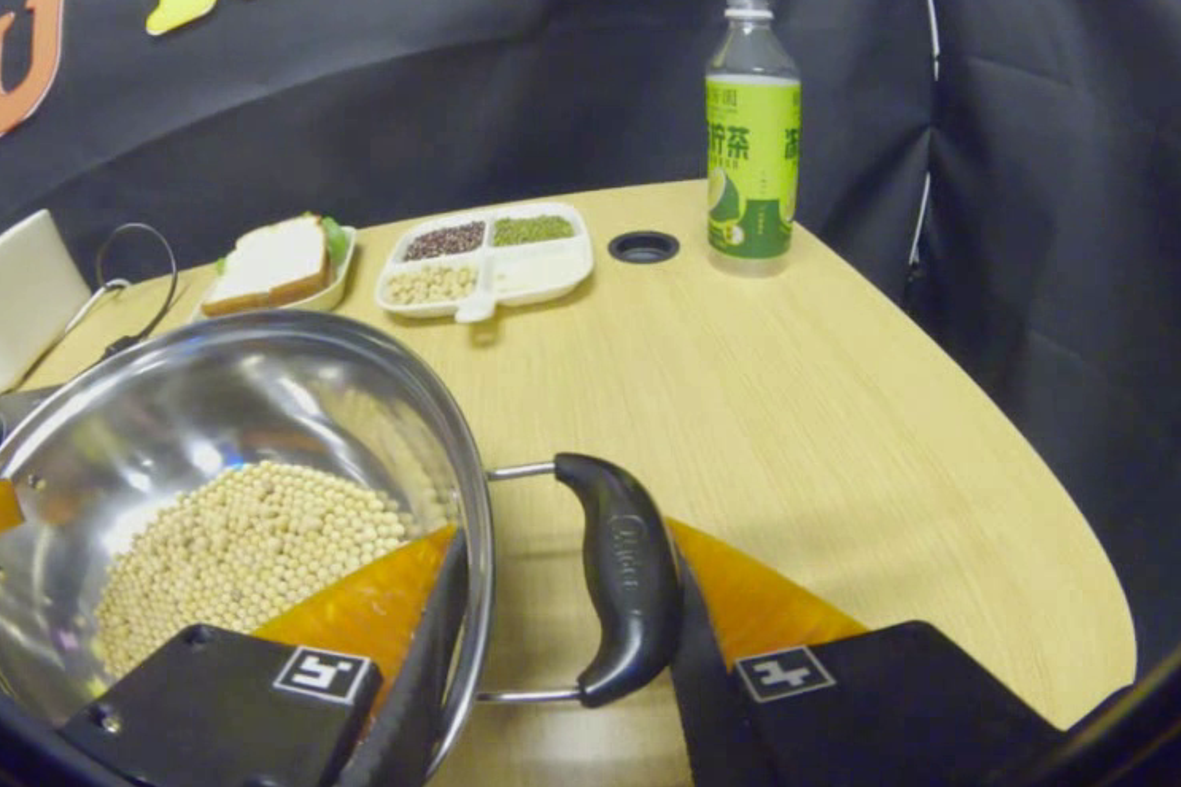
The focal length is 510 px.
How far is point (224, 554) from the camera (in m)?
0.176
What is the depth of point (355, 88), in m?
0.526
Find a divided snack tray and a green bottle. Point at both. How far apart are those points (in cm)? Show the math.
Divided snack tray: at (488, 277), depth ~ 36.0 cm
Green bottle: at (749, 78), depth ~ 25.2 cm
Difference in the image plane ~ 20.5 cm
Depth difference = 36.0 - 25.2 = 10.8 cm
Total distance = sqrt(difference in the image plane**2 + depth difference**2) = sqrt(20.5**2 + 10.8**2) = 23.2 cm
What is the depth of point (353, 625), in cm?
8.4
